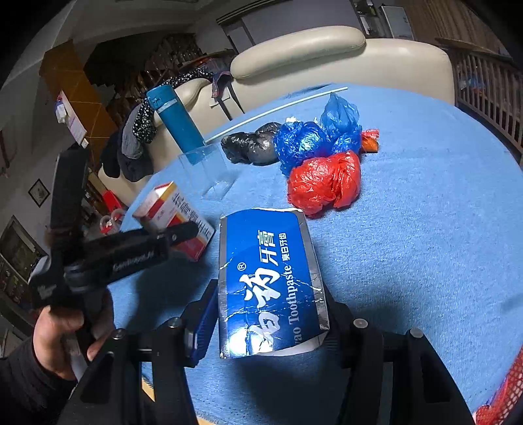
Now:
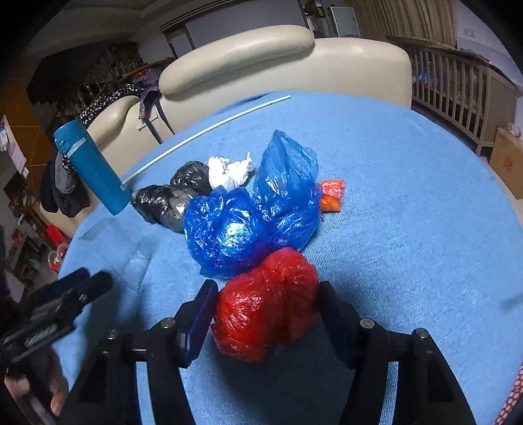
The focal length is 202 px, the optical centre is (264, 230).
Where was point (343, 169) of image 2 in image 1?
[383, 133]
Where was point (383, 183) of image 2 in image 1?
[410, 142]
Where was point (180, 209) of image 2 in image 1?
[267, 143]
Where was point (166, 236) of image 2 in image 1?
[248, 168]
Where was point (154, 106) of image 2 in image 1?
[226, 88]
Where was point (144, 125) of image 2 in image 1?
[216, 103]
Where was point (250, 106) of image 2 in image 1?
[314, 93]
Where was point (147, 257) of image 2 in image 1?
[230, 181]
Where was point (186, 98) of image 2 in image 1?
[255, 83]
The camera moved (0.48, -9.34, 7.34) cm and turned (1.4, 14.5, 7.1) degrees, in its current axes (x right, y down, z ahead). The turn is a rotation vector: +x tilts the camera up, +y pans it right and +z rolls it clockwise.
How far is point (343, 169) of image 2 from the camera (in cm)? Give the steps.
In image 1: (383, 133)
Lens distortion: too large to triangulate
Depth ≈ 22.2 cm
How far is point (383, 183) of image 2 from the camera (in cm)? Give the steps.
In image 1: (410, 142)
Lens distortion: too large to triangulate
Depth ≈ 19.0 cm
